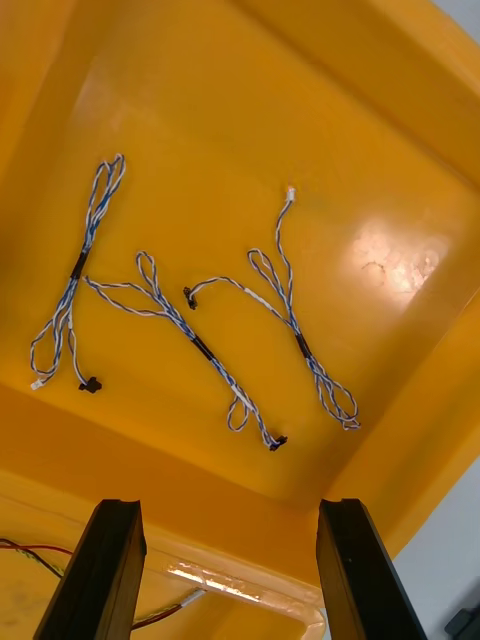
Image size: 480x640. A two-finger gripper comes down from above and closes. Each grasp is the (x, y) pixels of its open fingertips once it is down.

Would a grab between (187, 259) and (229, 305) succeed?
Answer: Yes

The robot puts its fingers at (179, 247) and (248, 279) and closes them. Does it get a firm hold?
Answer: No

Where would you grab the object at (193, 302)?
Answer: [[190, 262], [220, 306]]

